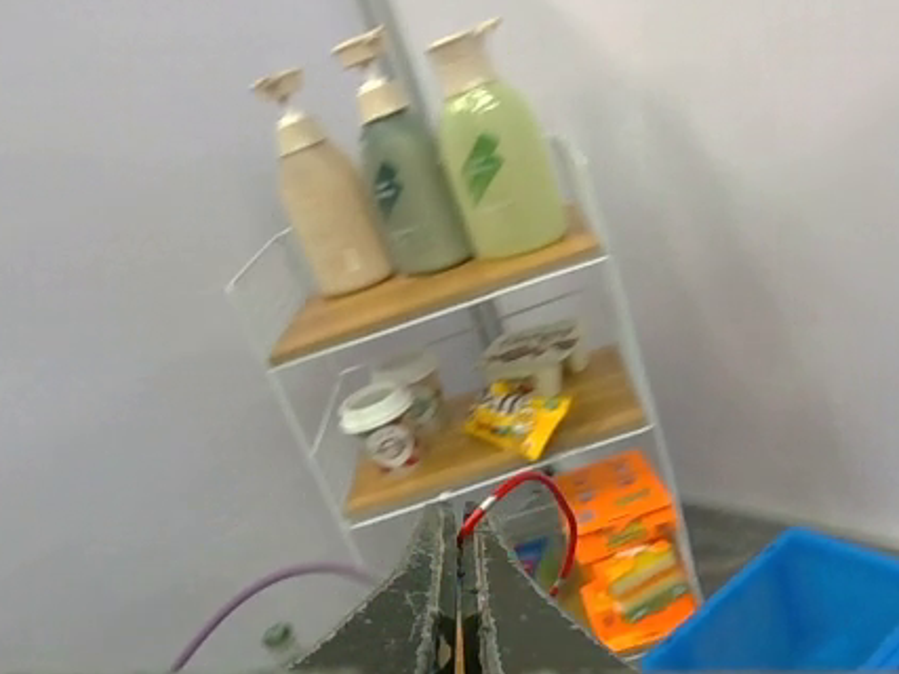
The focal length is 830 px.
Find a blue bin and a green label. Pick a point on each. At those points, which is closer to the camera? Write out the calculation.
Blue bin: pixel (817, 603), depth ≈ 74.8 cm
Green label: pixel (481, 167), depth ≈ 66.7 cm
Comparison: 66.7 < 74.8
Answer: green label
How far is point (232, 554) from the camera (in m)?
0.942
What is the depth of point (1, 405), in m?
0.765
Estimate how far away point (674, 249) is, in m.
0.880
